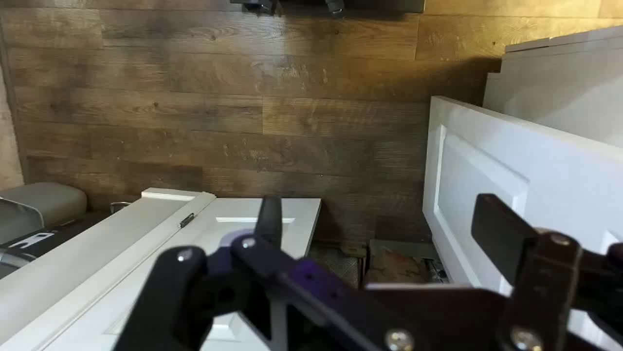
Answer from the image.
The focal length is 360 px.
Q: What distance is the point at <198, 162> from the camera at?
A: 1.59 meters
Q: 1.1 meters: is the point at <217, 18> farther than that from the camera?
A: Yes
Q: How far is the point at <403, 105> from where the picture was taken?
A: 1.39 meters
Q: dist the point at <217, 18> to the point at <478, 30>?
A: 0.98 meters
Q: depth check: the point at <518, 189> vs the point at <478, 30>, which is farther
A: The point at <478, 30>
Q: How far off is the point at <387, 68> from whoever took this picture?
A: 1.36 meters
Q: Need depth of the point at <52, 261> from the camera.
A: 1.08 meters
